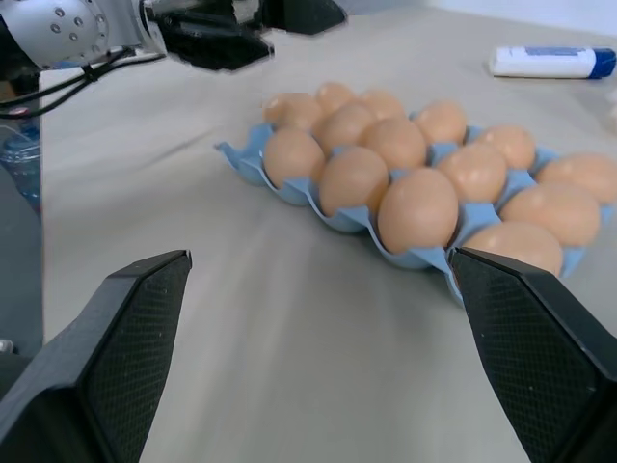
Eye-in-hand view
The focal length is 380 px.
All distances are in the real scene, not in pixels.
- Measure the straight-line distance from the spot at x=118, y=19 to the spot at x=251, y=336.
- 9.5 in
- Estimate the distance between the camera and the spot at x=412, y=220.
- 7.2 in
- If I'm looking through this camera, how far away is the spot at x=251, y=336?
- 7.4 in
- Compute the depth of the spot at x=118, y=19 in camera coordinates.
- 10.5 in
